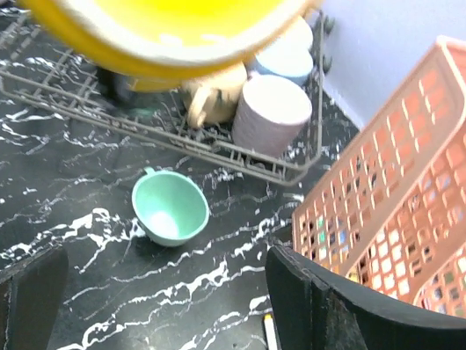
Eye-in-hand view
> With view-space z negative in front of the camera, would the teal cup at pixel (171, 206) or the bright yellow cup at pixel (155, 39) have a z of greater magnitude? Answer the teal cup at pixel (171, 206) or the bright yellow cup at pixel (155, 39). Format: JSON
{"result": "the teal cup"}
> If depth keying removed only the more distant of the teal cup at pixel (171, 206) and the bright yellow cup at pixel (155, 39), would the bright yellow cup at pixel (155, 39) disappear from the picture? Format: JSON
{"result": "no"}
